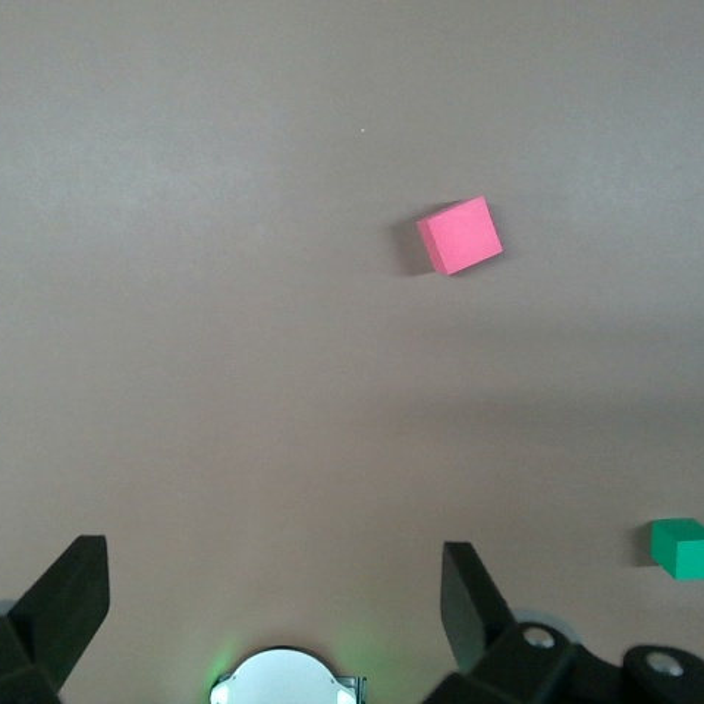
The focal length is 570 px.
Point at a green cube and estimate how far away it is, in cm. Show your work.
Location: (685, 549)
Endpoints: (686, 518), (686, 578)
Size in the image = 578 − 518 = 60 px
Real size ≈ 7.1 cm
Depth = focal length × real size ÷ size in the image = 570 × 7.1 ÷ 60 = 67.5 cm
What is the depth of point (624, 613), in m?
0.713
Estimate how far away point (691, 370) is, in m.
0.648
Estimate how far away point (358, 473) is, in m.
0.679
